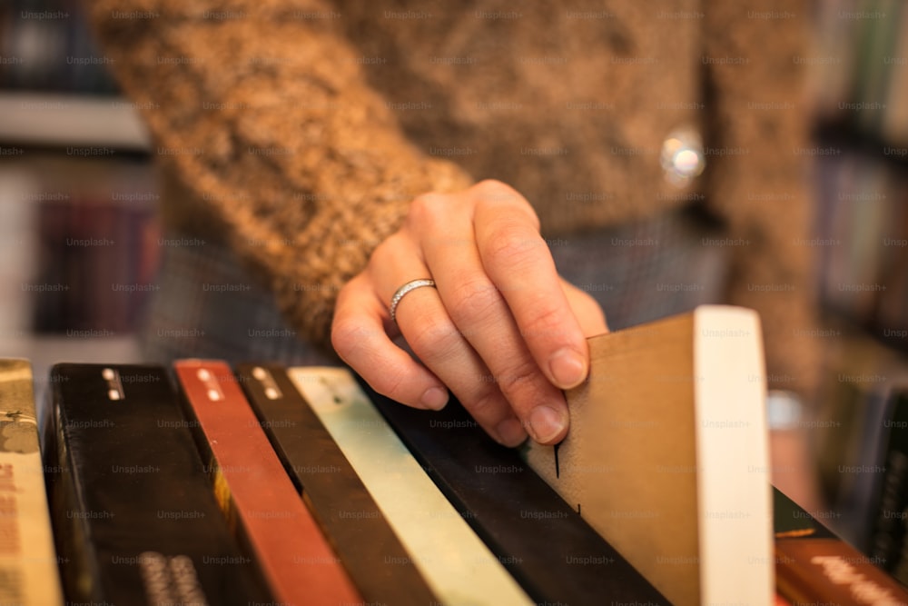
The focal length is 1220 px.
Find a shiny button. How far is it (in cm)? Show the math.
Location: (683, 155)
Opposite edges: (679, 186), (685, 126)
Apparent size = √((685 − 679)² + (186 − 126)²) = 60 px
Physical size ≈ 2.8 cm
Distance = focal length × physical size ÷ apparent size = 1220 × 2.8 ÷ 60 = 56.9 cm
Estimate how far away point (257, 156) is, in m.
0.407
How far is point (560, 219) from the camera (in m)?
0.501
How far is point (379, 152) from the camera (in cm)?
38.5
